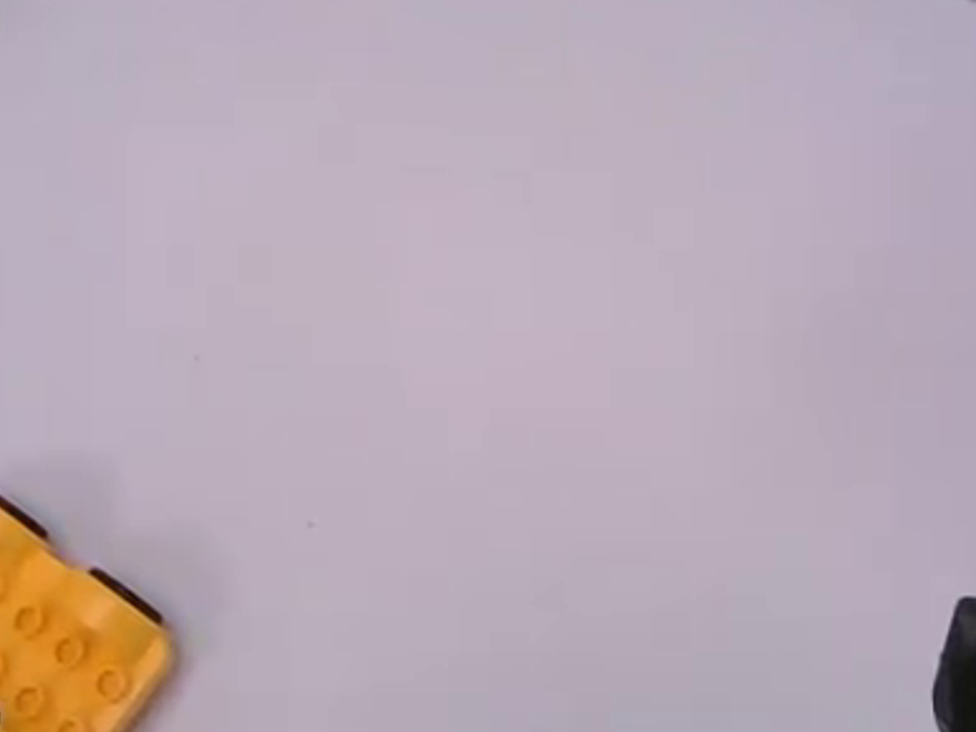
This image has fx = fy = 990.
Along the viewing direction, how far away is the yellow car @ x=71, y=647 (metres)? Return JSON. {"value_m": 0.276}
Compute the lateral displacement of the yellow car @ x=71, y=647 from the center of the fingertips. (in metres) Return JSON. Positive means left. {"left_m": 0.108}
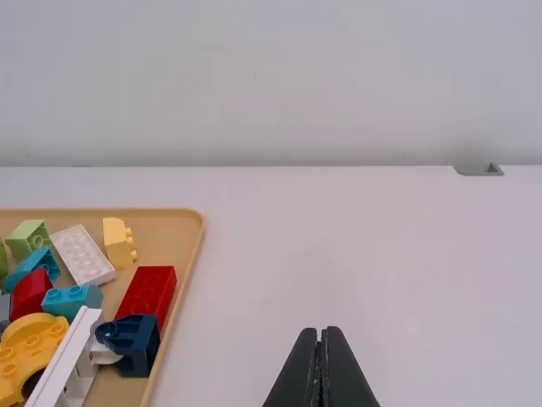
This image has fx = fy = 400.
Along the viewing direction, how far away is the red block @ x=149, y=296 (metres)? Return JSON. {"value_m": 0.325}
Compute the lateral displacement of the yellow car @ x=16, y=361 from the center of the fingertips. (in metres) Return JSON. Count left as positive. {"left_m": 0.206}
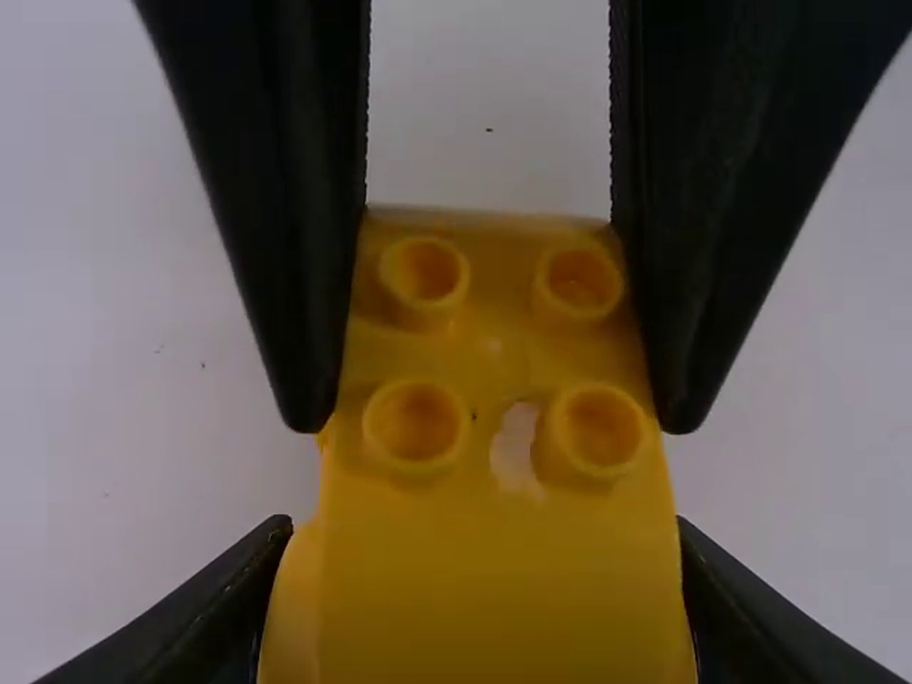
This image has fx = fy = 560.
Along the viewing direction, how far away is the yellow block @ x=492, y=535 (metres)? Return JSON. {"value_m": 0.055}
Compute the lateral displacement of the yellow block @ x=492, y=535 from the center of the fingertips. (in metres) Return JSON. Positive means left. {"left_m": -0.002}
